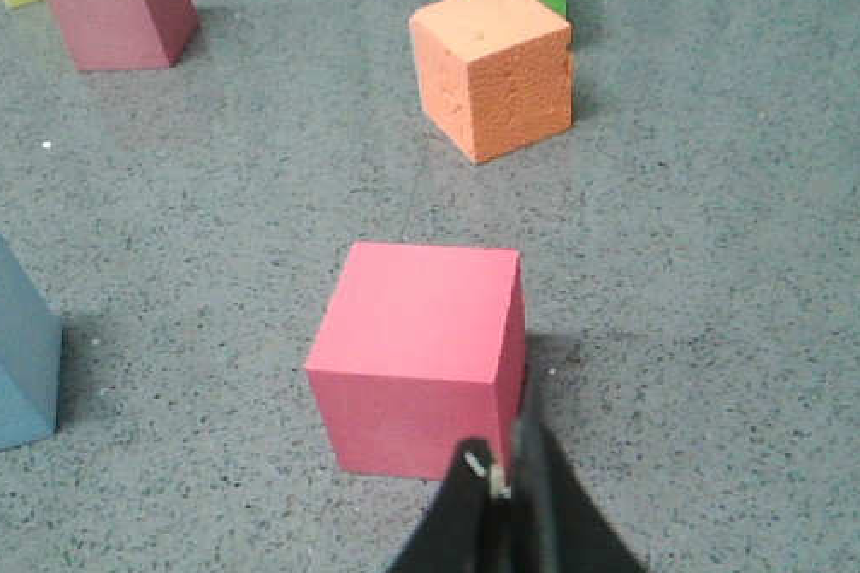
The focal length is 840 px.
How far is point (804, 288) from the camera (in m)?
0.358
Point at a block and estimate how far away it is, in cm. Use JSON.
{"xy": [416, 361], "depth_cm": 26.6}
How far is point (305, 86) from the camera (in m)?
0.503
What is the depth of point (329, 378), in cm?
27.0
